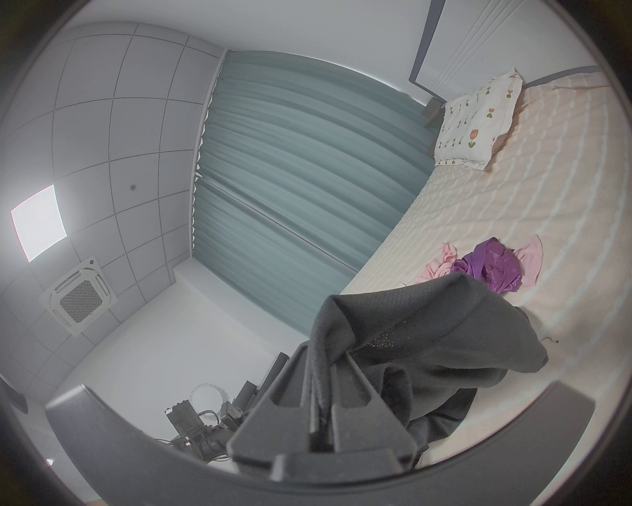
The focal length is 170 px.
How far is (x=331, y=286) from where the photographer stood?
6.927ft

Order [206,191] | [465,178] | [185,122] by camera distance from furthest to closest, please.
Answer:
[206,191]
[185,122]
[465,178]

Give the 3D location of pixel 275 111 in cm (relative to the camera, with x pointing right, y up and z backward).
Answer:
(-39.3, 139.3, -135.0)

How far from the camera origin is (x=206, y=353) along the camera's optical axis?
2.114 m

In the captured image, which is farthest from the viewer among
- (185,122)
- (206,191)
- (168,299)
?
(168,299)

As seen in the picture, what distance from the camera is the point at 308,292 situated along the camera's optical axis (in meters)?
2.295

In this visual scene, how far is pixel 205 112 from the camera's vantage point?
1.489 metres

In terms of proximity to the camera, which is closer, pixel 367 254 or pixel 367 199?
pixel 367 199

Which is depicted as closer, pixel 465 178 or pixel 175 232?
pixel 465 178

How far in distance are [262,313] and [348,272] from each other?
169.3 cm

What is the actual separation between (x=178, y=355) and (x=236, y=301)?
1.295m

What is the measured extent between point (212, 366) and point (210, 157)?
2921 mm

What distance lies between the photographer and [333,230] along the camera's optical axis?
176.5cm

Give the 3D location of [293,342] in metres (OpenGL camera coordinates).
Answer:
(-0.363, -1.447, -2.582)

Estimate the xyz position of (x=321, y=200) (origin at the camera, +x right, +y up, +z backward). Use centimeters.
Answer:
(5.7, 53.2, -165.2)

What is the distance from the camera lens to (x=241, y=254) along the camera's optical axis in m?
2.370

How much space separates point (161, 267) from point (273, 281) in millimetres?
1950

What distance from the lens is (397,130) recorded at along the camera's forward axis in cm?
116.2

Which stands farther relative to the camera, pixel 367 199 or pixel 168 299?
pixel 168 299

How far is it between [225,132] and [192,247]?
2.123 m

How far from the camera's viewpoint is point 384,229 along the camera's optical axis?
1.583m

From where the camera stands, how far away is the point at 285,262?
7.125 feet

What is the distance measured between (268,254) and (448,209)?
2002mm
